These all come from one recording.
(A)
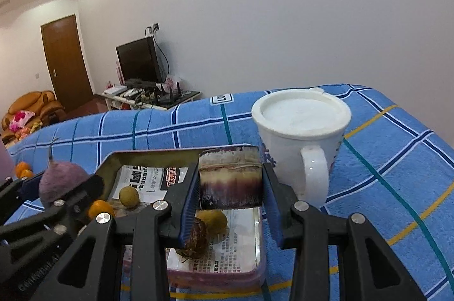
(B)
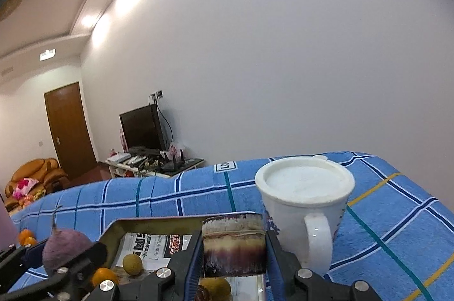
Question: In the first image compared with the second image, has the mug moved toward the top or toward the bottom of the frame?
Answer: toward the top

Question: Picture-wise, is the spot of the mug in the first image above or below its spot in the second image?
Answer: above

